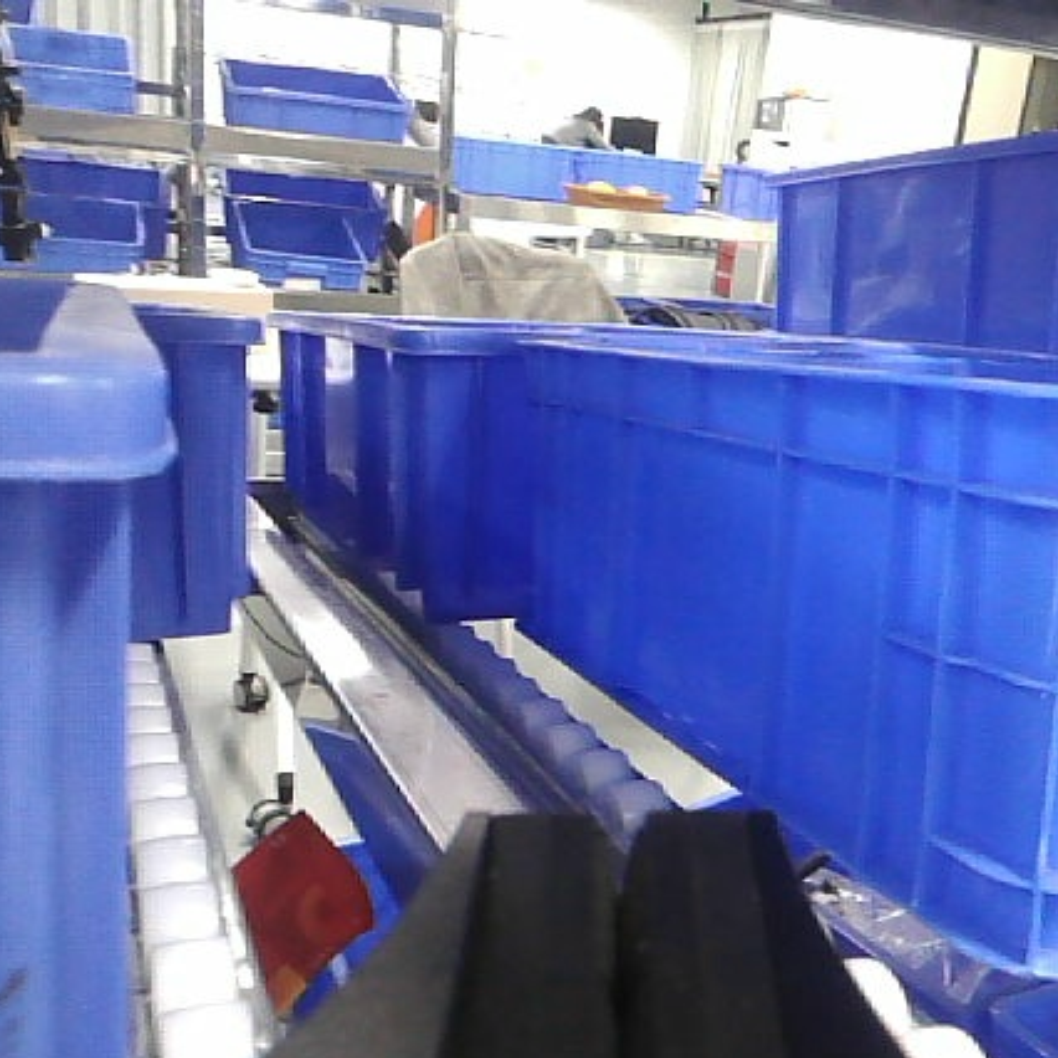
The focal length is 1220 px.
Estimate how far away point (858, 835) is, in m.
0.404
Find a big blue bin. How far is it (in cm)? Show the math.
Pixel: (189, 535)
Opposite edges: (193, 635), (198, 312)
Span in pixels = sqrt((198 - 193)^2 + (635 - 312)^2) = 323 px
Real span ≈ 17.0 cm
Depth = focal length * real span / span in pixels = 1220 * 17.0 / 323 = 64.2 cm
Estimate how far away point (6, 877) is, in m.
0.193
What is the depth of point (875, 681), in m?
0.393
